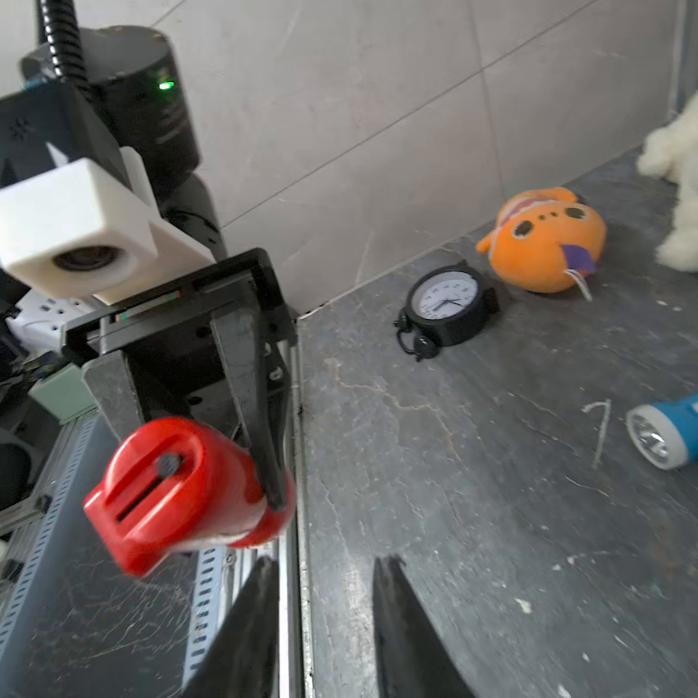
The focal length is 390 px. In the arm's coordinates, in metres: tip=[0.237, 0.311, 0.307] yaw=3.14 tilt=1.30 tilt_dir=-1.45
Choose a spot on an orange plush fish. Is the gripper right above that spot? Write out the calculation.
Orange plush fish: at (545, 241)
Going straight down, the gripper lands: below the picture
Offset right in the picture: about 0.165 m
Offset up in the picture: about 0.350 m
Picture right, in the arm's axes = (cos(yaw), sin(yaw)) = (cos(3.14), sin(3.14)) = (-1.000, 0.002)
Picture up, in the arm's axes = (-sin(yaw), cos(yaw)) = (-0.002, -1.000)
Move = offset right * picture right + offset up * picture up = 0.165 * (-1.000, 0.002) + 0.350 * (-0.002, -1.000) = (-0.166, -0.350) m
Target = tip + move = (0.237, 0.311) + (-0.166, -0.350) = (0.071, -0.039) m
Length of the move = sqrt((-0.166)^2 + (-0.350)^2) = 0.387 m
Lined up (within 0.02 m)? 0.387 >= 0.02, so no
